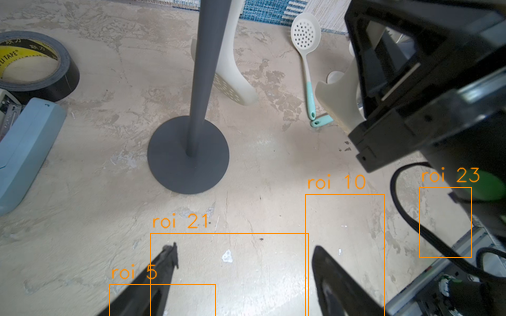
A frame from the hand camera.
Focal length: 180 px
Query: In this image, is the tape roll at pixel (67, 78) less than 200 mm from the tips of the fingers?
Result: no
